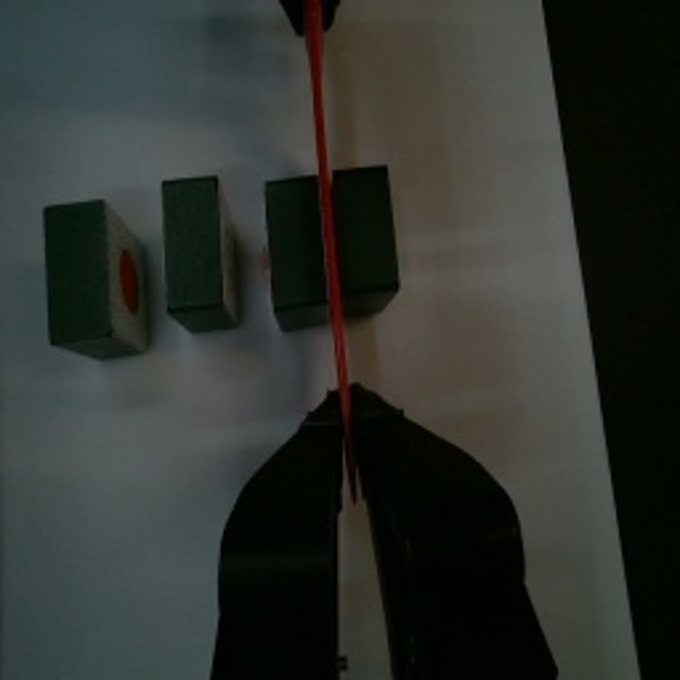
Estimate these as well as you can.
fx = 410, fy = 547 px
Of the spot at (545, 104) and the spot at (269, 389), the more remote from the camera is the spot at (545, 104).
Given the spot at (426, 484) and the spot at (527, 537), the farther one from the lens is the spot at (527, 537).
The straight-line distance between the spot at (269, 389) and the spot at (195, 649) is seven centimetres.
